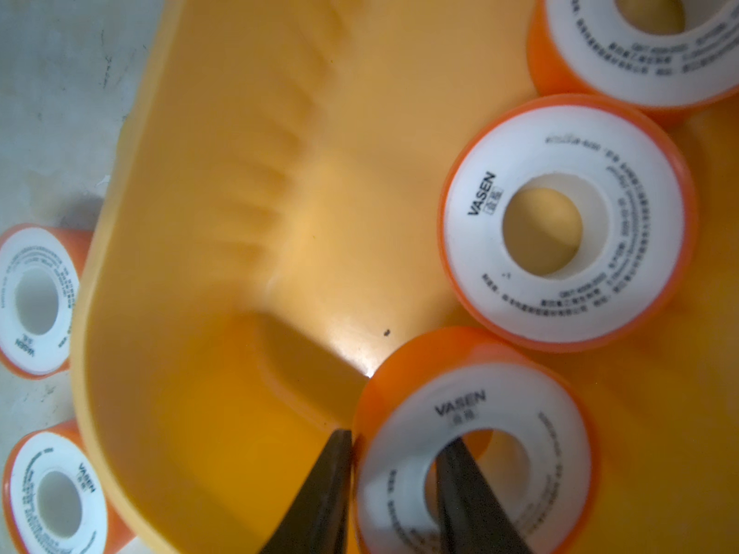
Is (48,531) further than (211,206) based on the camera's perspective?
Yes

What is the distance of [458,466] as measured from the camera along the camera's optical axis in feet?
0.245

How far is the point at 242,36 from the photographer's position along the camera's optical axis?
0.304 feet

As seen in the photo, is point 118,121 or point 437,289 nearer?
point 437,289

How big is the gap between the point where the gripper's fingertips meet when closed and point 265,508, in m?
0.049

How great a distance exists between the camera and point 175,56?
81 millimetres

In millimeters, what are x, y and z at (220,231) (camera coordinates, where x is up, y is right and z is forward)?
(16, -54, 115)

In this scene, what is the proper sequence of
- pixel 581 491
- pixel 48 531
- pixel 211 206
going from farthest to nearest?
pixel 48 531 > pixel 211 206 > pixel 581 491

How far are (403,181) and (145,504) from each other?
12.9cm

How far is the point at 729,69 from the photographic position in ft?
0.251

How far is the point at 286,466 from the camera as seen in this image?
12.1 centimetres

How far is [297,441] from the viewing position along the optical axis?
0.426 feet

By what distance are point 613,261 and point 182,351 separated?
0.472 ft

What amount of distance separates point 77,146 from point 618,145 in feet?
0.832

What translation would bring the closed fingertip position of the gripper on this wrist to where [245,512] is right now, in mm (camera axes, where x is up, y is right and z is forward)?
(-24, -45, 9)

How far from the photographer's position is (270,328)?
144 millimetres

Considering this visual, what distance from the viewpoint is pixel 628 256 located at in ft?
0.280

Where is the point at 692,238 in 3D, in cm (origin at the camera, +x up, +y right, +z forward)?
(1.0, 8.7, 8.0)

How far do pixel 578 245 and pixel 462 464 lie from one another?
80 millimetres

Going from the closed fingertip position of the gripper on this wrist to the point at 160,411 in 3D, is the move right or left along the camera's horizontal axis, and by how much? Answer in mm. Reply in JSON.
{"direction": "left", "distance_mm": 73}

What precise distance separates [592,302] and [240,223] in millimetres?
122

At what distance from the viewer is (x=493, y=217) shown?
3.72 inches

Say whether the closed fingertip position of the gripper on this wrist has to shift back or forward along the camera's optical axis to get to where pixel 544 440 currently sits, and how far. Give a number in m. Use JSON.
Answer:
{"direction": "back", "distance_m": 0.022}

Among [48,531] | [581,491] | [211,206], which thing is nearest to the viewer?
[581,491]

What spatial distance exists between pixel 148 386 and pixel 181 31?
0.098 metres

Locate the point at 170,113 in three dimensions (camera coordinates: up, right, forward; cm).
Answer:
(4.2, -5.4, 8.5)
